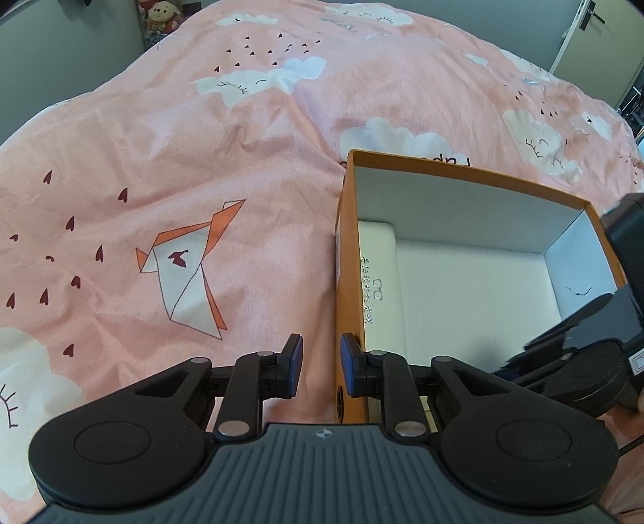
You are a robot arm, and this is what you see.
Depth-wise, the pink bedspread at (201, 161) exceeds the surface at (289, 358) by 17.6 cm.
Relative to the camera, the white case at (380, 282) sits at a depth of 27.0 cm.
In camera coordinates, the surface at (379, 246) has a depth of 29.1 cm.
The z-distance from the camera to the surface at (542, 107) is 43.3 cm.
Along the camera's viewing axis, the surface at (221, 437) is 5.6 cm out.
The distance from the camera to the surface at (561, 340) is 16.7 cm.
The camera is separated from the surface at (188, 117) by 29.8 cm.
